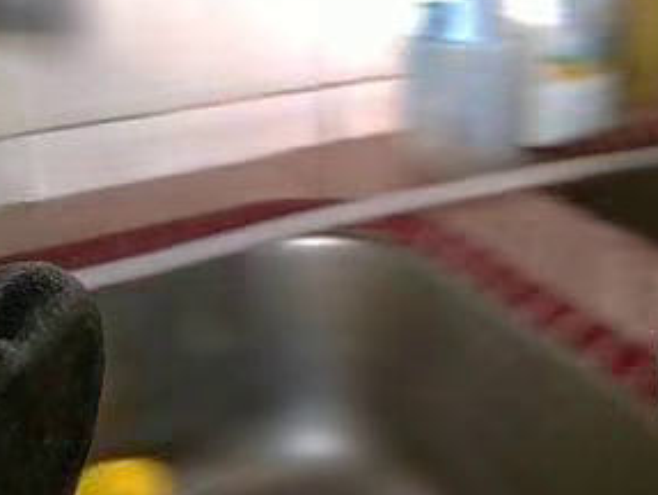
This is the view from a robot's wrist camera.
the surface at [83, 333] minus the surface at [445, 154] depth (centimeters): -38.6
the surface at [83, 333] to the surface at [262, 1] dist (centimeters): 44.7
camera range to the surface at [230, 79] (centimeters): 52.3
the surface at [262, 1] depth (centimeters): 51.6
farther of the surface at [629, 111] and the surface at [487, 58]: surface at [629, 111]
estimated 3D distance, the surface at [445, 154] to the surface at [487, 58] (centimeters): 5.3
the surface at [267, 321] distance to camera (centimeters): 47.1
